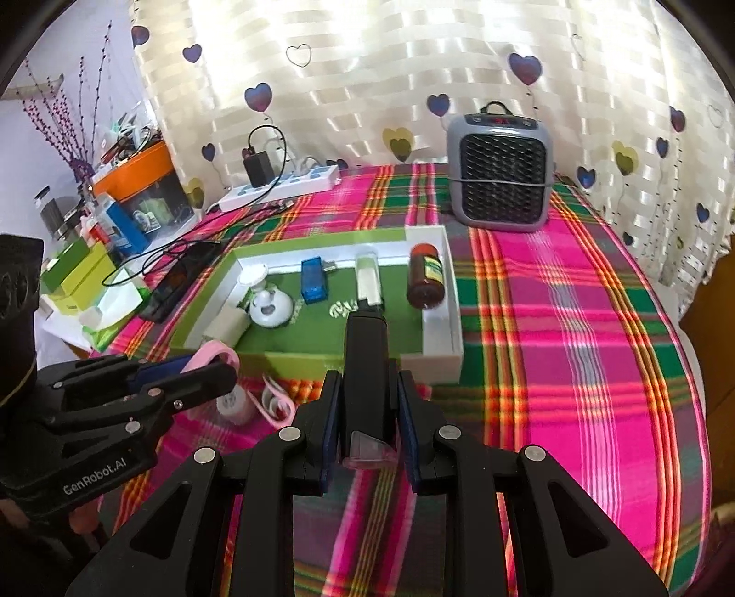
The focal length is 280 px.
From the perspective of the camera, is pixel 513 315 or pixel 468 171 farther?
pixel 468 171

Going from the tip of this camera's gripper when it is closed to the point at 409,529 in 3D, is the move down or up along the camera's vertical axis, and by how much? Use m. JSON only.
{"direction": "down", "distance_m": 0.087}

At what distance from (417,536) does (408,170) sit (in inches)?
20.63

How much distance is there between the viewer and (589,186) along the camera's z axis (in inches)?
15.00

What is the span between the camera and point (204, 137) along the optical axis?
0.479 m

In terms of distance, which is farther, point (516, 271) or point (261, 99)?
point (261, 99)

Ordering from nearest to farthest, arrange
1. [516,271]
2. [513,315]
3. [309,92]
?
[513,315] < [516,271] < [309,92]

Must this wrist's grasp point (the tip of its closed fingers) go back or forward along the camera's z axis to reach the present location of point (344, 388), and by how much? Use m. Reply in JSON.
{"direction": "back", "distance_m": 0.024}

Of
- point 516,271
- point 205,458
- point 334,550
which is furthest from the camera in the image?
point 516,271

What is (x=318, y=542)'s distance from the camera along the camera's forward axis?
12.0 cm

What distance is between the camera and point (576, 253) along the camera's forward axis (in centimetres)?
24.6

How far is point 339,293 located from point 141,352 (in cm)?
25.8

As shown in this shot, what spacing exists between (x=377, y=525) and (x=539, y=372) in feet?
0.480

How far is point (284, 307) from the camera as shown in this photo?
0.800 feet

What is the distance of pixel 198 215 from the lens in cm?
54.1

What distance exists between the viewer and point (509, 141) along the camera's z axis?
215 mm

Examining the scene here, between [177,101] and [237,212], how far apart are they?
0.309m

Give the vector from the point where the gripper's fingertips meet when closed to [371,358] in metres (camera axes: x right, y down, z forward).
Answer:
(0.001, -0.016, -0.017)

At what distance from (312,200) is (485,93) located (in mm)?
371

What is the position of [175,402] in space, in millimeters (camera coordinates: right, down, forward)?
(-89, 45, 105)

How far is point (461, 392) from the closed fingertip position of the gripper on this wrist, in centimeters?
7.9

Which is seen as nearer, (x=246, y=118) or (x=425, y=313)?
(x=425, y=313)

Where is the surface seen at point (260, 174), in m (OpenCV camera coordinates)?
(-0.203, -0.258, 0.476)

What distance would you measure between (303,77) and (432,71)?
0.760ft

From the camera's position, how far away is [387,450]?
0.092 m

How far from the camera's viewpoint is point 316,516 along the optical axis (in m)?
0.133

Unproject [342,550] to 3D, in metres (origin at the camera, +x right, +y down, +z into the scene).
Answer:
(-0.013, 0.137, 0.116)
